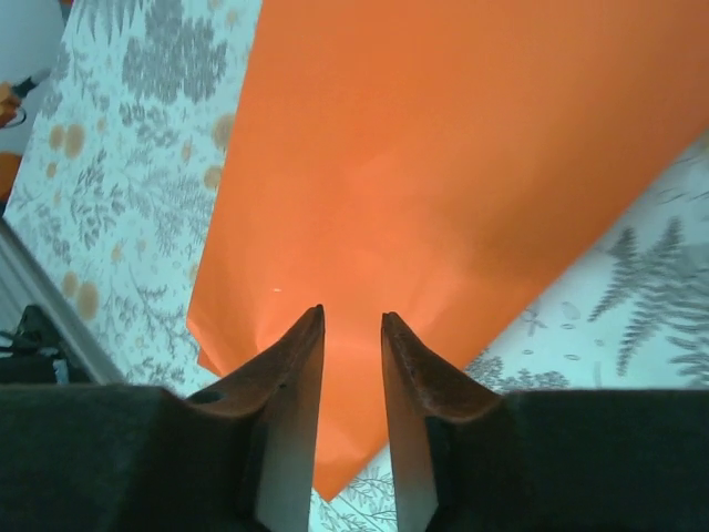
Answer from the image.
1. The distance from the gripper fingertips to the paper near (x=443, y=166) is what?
9.9 cm
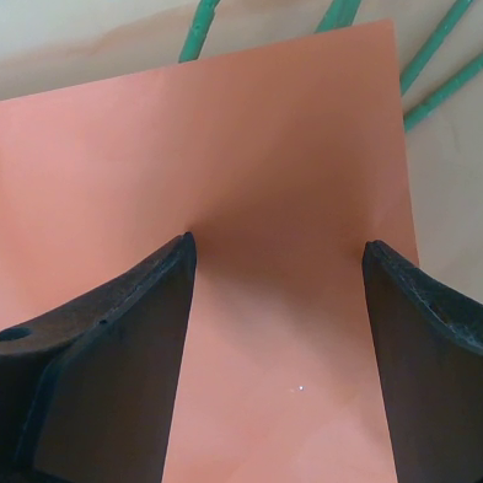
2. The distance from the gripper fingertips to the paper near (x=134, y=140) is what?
5.9 cm
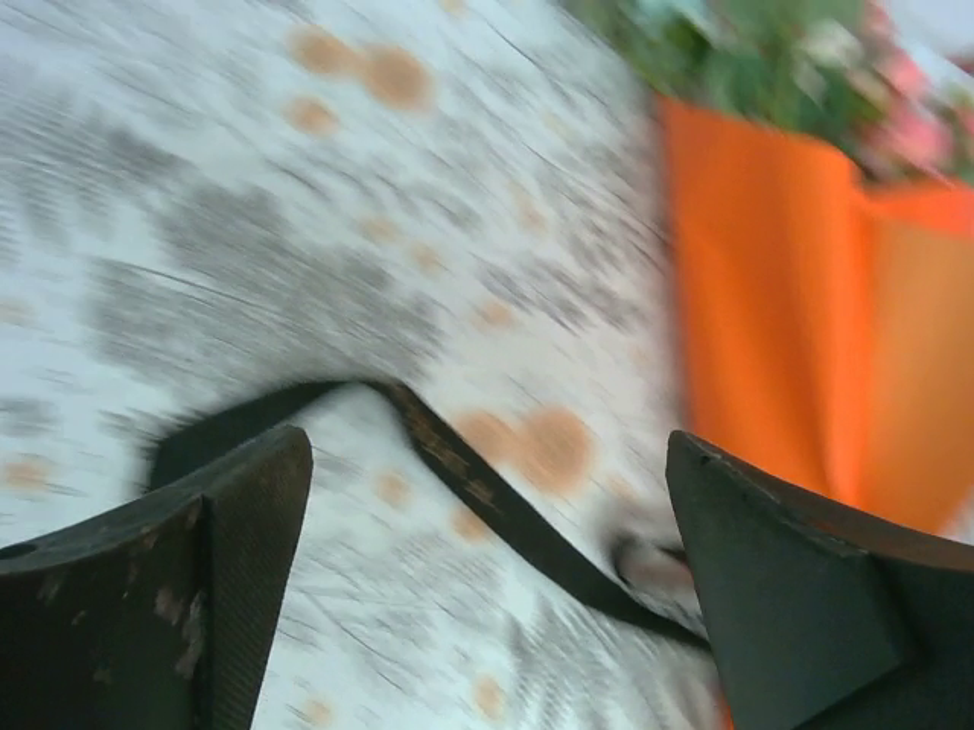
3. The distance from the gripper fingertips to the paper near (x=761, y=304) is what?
21.2 cm
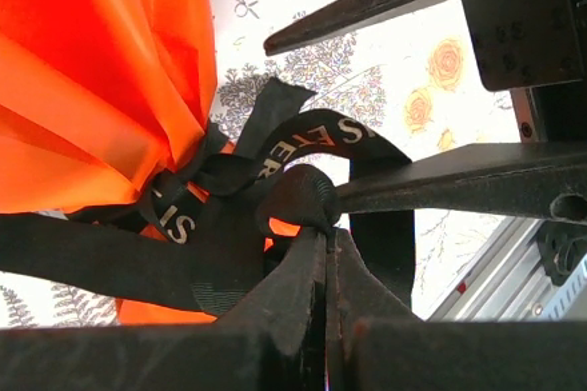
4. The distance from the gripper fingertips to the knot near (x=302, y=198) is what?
1.5 cm
